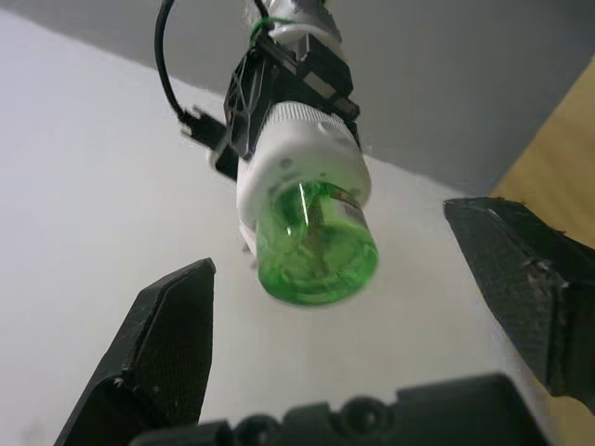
the spot at (271, 273) vs the spot at (487, 269) nearer:
spot at (487, 269)
range to the spot at (98, 370) (mm):
67
the spot at (523, 207) z-depth (mm):
82
depth gap the spot at (333, 62) vs the spot at (117, 424) (mm):
130
depth to the spot at (513, 215) (mm):
79
Distance (the spot at (487, 269), the spot at (523, 207)) (mm):
16
direct distance the spot at (513, 215)–the spot at (333, 62) (mm):
144
